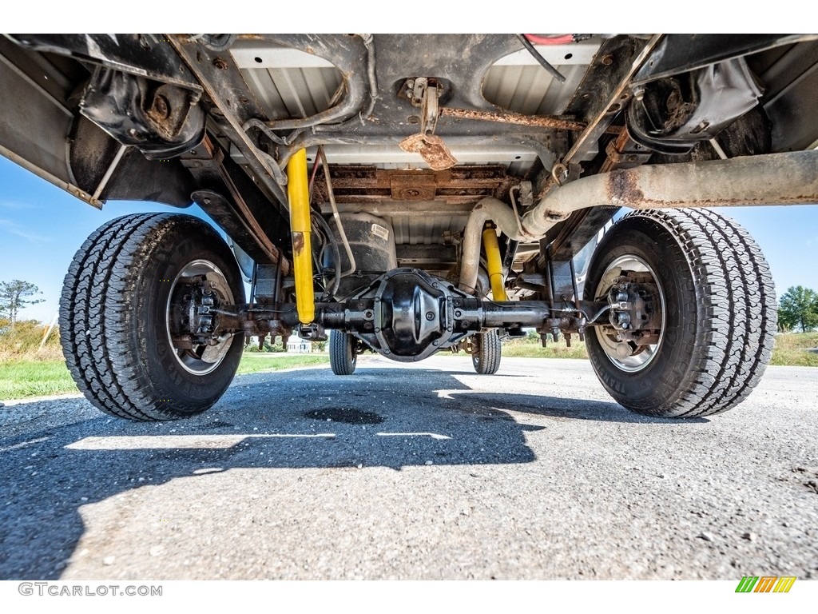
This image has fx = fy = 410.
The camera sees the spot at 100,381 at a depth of 1.20 meters.
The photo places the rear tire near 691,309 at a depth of 1.27 meters.
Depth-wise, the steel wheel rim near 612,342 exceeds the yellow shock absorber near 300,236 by 0.35 meters.
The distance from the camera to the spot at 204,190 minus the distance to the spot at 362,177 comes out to -0.25 meters.
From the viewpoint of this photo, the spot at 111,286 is 1.22 meters away.
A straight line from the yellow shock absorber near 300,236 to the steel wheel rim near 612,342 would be 1.28 meters long.
